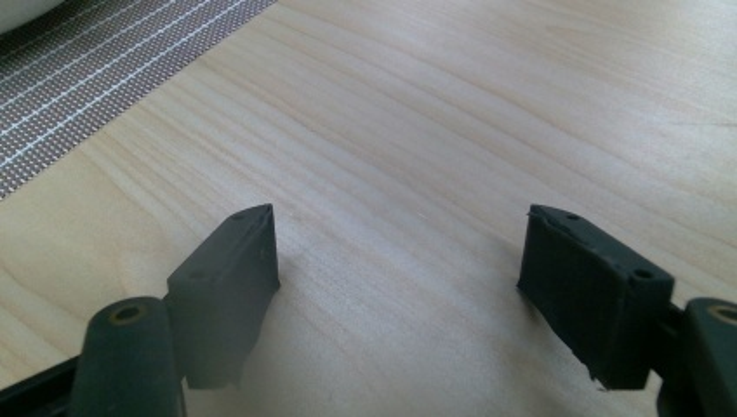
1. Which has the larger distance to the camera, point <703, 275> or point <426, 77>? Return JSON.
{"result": "point <426, 77>"}
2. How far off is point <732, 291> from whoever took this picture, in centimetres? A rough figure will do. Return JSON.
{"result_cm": 10}
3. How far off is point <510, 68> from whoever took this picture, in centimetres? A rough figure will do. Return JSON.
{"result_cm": 15}
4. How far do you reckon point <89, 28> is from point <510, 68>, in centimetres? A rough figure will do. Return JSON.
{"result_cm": 18}
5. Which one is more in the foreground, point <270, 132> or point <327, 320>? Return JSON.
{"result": "point <327, 320>"}
